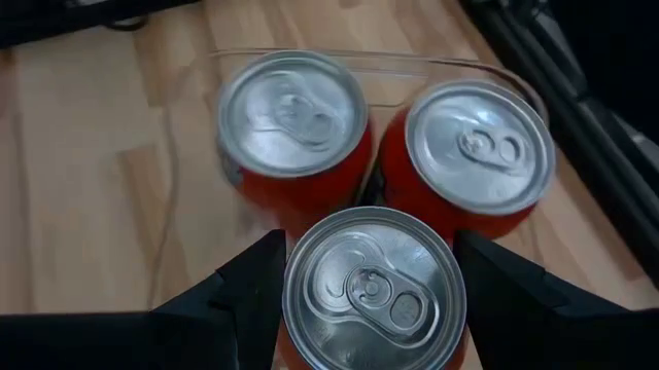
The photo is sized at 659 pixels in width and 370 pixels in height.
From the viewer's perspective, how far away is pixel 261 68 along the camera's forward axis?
11.6 cm

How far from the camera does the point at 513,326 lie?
2.72 inches

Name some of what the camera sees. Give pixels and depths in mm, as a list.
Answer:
- red can (373, 288): 89 mm

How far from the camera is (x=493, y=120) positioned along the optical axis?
0.120 meters

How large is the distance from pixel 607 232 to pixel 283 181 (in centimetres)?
25.5

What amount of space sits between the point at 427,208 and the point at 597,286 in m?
0.194

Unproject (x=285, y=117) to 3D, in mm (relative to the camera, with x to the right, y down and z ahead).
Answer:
(-15, -23, 111)

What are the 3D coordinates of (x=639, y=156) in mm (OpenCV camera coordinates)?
(224, -22, 239)

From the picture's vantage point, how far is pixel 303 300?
0.289ft

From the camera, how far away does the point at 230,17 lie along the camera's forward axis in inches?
11.84

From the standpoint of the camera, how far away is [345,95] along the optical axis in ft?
0.383

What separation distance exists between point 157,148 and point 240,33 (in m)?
0.127

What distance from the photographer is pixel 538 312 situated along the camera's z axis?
6.2 cm

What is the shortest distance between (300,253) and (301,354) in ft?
0.083

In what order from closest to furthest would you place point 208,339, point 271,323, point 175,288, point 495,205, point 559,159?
1. point 208,339
2. point 271,323
3. point 495,205
4. point 175,288
5. point 559,159

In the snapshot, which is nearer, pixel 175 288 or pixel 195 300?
pixel 195 300

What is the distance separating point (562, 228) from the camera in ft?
0.784

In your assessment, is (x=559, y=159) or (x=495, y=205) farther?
(x=559, y=159)
